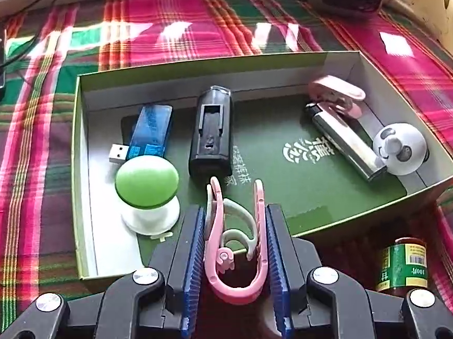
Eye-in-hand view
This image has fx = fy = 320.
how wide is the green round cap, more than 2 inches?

no

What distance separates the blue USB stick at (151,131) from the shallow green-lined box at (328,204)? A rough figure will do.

5 inches

